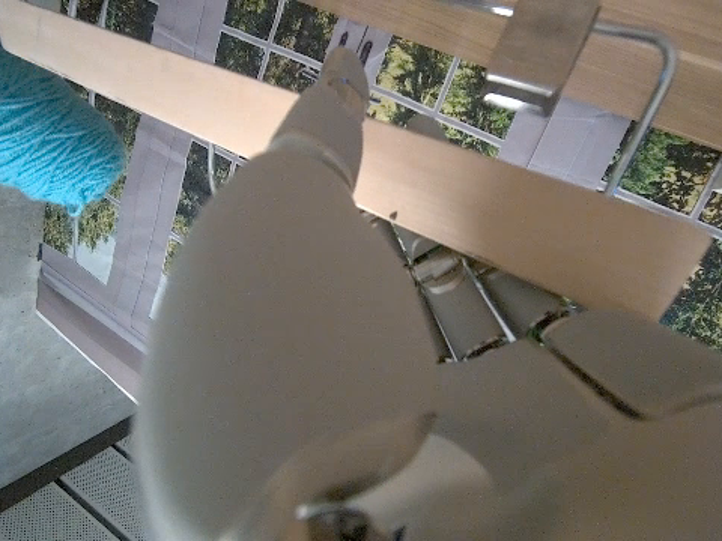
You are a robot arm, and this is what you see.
Which is closest to the camera between the surface at (47, 352) and the surface at (60, 254)? Format: JSON
Answer:
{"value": "surface at (60, 254)"}
is the surface at (430, 95) behind the surface at (45, 280) depth-wise
Format: JSON
Answer:
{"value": false}
Does the surface at (112, 257) lie beyond 600 mm of the camera? Format: JSON
Answer:
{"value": true}
How far is the surface at (420, 57) from where the picture was taken? Use mm. Format: JSON
Answer:
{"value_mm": 546}
Using depth, how far is the surface at (112, 257) from the surface at (430, 95)? Use mm. Format: JSON
Answer:
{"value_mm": 803}
